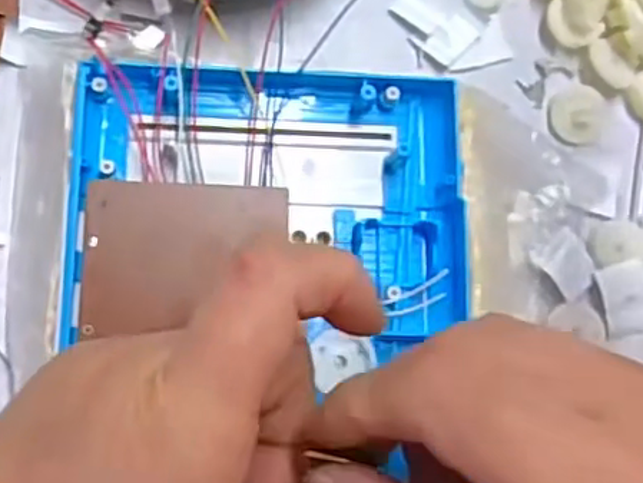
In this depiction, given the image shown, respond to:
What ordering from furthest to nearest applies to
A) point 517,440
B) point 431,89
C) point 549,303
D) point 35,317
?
point 549,303 → point 431,89 → point 35,317 → point 517,440

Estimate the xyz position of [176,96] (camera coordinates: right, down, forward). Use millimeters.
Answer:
(-49, -49, 269)

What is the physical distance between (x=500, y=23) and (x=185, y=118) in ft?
0.489

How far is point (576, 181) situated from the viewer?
322 millimetres

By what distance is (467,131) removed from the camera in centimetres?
29.2

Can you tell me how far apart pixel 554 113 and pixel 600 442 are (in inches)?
8.06

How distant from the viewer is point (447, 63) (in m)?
0.333

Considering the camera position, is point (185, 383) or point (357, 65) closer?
point (185, 383)

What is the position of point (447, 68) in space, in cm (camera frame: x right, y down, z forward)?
(5.1, -7.1, 33.3)

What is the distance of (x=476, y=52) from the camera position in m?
0.335

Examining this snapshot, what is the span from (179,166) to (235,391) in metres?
0.125

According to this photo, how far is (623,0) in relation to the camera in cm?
33.3

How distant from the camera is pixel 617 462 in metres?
0.156

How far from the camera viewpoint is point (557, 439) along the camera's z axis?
160 mm

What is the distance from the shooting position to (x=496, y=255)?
28.9 cm

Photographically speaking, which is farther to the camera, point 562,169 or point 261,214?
point 562,169

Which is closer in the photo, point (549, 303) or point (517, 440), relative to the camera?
point (517, 440)

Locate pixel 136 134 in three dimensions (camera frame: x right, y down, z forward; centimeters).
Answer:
(-6.3, -3.7, 27.1)

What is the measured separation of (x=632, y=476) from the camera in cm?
15.4

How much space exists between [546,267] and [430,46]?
10.0cm

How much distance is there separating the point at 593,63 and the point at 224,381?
0.241 m

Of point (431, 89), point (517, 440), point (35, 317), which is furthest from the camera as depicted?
point (431, 89)

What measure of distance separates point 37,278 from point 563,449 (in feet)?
0.572
